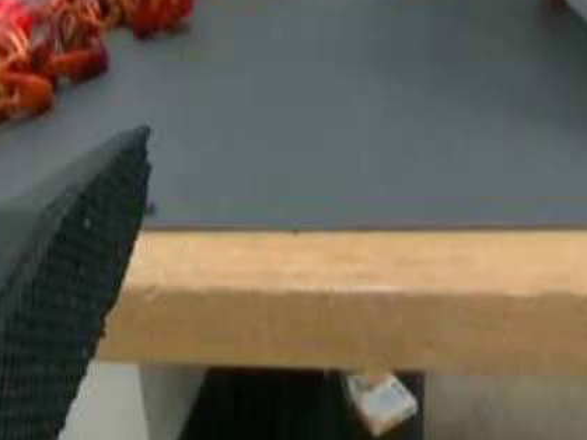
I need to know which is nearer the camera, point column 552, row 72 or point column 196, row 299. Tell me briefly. Going with point column 196, row 299.
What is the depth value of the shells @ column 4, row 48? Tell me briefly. The camera is 35.9 cm from the shells @ column 4, row 48.
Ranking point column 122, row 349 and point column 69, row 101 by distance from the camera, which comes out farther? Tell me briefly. Looks like point column 69, row 101.
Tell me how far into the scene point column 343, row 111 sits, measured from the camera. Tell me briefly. Its depth is about 30.9 cm.
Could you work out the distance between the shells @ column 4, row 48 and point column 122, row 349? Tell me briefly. Close to 19.5 cm.
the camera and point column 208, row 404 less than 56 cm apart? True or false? false
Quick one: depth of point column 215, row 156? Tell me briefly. Somewhere near 28.4 cm.
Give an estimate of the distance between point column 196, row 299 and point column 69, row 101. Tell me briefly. 19.7 cm
